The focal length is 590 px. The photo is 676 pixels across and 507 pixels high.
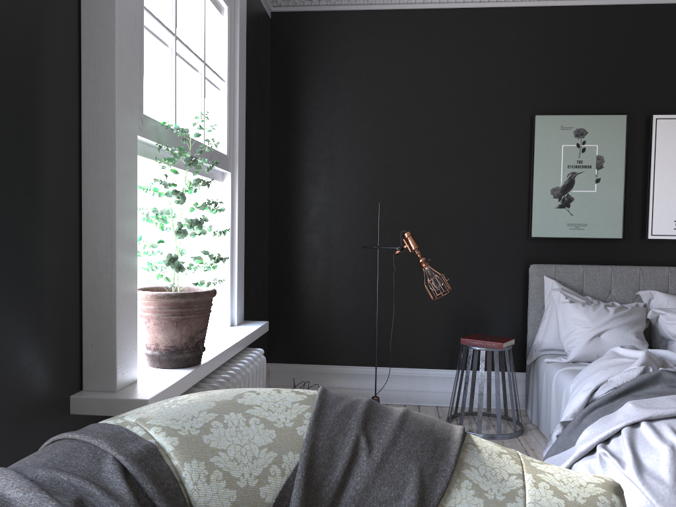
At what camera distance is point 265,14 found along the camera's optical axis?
5.08 metres

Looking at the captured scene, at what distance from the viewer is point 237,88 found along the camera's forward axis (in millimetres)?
3758

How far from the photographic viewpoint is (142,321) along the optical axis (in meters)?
2.56

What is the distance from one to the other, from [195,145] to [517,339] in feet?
11.3

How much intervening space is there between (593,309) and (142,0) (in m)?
3.79

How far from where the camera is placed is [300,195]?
17.5ft

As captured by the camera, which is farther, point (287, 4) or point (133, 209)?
point (287, 4)

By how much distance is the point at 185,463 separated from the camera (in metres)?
1.10

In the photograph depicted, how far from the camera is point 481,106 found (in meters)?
5.14

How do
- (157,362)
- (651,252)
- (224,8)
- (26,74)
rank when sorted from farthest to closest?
(651,252)
(224,8)
(157,362)
(26,74)

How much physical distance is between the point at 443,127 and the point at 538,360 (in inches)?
84.6

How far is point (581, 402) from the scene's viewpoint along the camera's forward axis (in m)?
3.41

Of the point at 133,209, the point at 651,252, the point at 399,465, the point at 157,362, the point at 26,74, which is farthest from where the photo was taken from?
the point at 651,252

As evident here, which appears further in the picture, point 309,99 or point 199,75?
point 309,99

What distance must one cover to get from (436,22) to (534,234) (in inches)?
80.7

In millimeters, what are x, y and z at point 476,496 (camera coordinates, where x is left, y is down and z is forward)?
(-300, 503, 1271)

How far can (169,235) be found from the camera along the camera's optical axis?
387cm

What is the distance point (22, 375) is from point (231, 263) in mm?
1990

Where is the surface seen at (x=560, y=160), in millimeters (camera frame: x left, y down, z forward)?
(-1917, -907, 5050)

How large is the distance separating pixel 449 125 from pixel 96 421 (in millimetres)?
3929

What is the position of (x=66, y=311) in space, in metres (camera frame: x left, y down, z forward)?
(0.96, 0.16, 2.08)

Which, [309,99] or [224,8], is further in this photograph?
[309,99]

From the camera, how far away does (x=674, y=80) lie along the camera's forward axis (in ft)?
16.3
